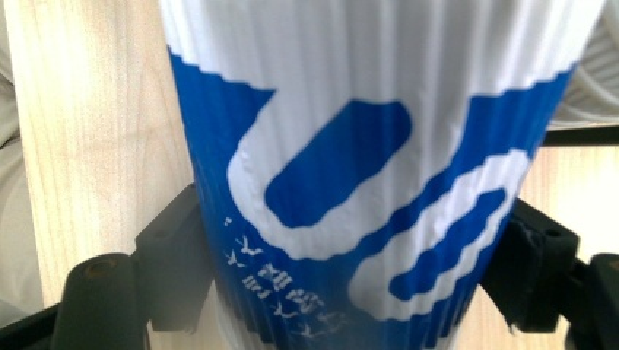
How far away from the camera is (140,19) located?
176mm

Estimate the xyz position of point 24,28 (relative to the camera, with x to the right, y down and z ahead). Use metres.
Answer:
(-0.154, -0.079, 0.171)

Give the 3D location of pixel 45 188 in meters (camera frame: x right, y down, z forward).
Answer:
(-0.148, 0.008, 0.177)

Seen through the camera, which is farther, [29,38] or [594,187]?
[594,187]

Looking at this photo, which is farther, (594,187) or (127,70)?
(594,187)

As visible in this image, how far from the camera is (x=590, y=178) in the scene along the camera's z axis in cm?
21.4

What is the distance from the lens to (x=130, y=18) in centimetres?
17.5

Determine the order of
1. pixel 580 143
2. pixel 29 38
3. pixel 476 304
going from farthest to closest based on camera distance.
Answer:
pixel 476 304
pixel 29 38
pixel 580 143

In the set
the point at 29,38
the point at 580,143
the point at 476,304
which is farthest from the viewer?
the point at 476,304

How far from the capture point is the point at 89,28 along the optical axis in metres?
0.17

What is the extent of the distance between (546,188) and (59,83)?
0.31 meters

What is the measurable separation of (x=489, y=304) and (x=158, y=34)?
268 mm

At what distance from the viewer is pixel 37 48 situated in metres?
0.17

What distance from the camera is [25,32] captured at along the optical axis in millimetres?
171

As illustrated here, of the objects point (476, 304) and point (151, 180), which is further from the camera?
point (476, 304)

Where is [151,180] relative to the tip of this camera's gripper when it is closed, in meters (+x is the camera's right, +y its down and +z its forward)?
(-0.100, -0.003, 0.071)

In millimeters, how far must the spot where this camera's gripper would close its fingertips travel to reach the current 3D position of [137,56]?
143

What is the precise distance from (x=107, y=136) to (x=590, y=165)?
0.31 m

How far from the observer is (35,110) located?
0.571 feet

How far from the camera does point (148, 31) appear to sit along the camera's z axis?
17.7 centimetres

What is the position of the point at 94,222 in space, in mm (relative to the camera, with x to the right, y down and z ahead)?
(-124, 28, 181)

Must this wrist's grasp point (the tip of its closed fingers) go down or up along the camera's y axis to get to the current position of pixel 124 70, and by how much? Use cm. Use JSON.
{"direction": "up", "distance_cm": 6.5}

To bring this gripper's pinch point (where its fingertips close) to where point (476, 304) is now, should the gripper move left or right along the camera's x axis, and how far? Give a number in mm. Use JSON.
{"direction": "right", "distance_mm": 104}

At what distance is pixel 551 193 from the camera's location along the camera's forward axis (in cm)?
21.2

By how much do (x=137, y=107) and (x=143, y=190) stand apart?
0.05 metres

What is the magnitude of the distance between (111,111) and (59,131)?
0.101 feet

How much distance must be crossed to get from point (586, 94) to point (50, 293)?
26.7cm
